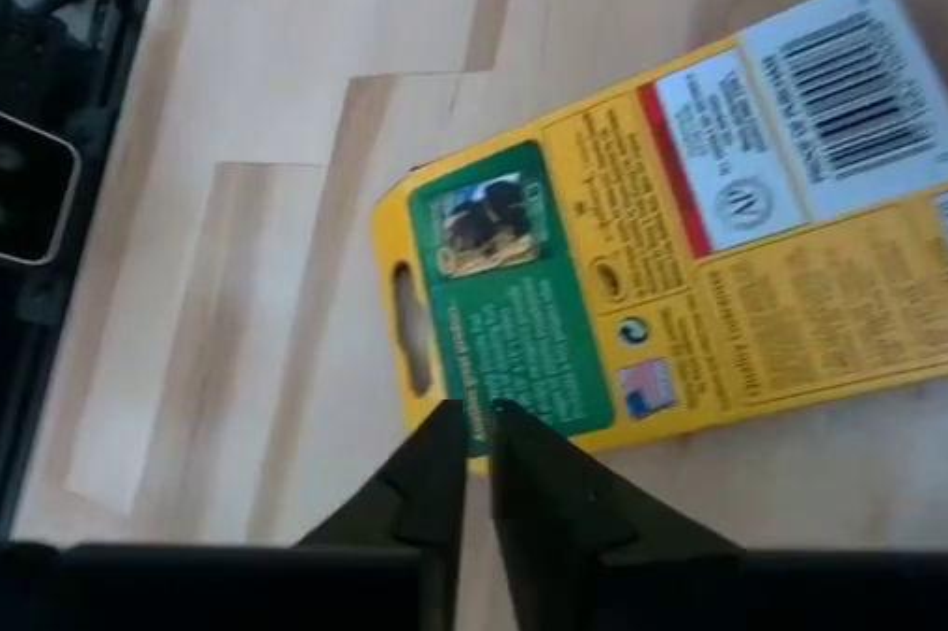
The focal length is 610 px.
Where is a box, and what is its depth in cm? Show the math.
Position in the image: (706, 254)
Opposite edges: (655, 70), (732, 420)
Apparent size = sqrt((732 - 655)**2 + (420 - 70)**2) = 358 px
True size ~ 6.9 cm
Depth = focal length * true size / apparent size = 610 * 6.9 / 358 = 11.8 cm
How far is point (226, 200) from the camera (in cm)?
18.4
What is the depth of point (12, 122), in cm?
18.4
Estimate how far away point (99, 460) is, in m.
0.189
